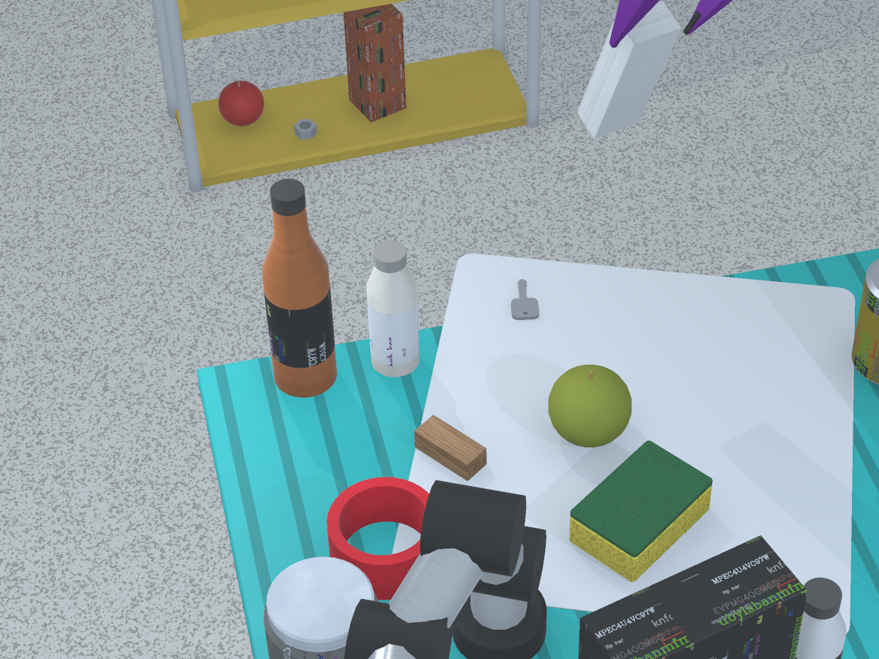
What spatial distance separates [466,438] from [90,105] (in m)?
1.78

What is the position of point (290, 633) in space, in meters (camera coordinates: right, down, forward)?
(-0.111, 0.227, 1.476)

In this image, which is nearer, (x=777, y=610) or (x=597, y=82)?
(x=777, y=610)

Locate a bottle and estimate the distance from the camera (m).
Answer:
(297, 299), 1.764 m

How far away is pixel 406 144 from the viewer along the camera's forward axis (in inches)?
128.88

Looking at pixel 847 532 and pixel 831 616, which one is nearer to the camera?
pixel 831 616

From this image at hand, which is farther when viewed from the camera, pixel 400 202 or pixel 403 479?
pixel 400 202

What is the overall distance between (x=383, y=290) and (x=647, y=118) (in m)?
1.61

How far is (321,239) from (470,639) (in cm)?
157.4

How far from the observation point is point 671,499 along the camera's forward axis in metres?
1.70

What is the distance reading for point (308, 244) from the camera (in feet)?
5.73

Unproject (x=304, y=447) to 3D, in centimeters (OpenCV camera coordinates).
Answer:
(-12.4, 10.8, 181.0)

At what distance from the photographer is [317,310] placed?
1.78 metres

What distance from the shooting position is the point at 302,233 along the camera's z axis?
5.689 feet

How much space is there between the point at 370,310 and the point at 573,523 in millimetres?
286

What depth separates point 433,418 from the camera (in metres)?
1.80

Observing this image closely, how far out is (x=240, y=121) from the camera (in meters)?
3.27

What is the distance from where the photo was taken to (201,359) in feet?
9.65
